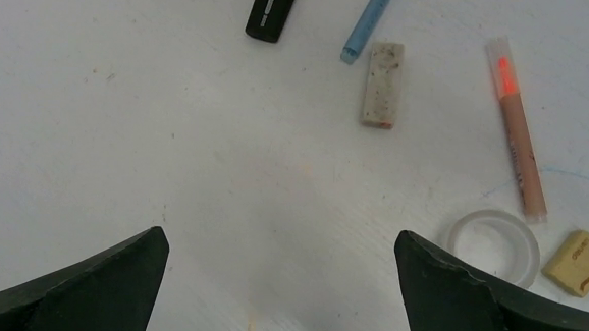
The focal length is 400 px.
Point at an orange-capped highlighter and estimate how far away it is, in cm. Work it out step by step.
Location: (503, 71)
Endpoints: (496, 39), (538, 221)
Size in pixels = √((538 - 496)² + (221 - 39)²) = 187 px
True size ≈ 11.8 cm
Distance from the camera = focal length × true size / size in pixels = 400 × 11.8 / 187 = 25.2 cm
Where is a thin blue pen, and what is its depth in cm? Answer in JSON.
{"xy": [379, 1], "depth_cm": 26.2}
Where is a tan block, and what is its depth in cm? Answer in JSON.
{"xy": [583, 258], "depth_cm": 22.1}
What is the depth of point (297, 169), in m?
0.26
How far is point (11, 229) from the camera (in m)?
0.27
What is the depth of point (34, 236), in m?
0.27
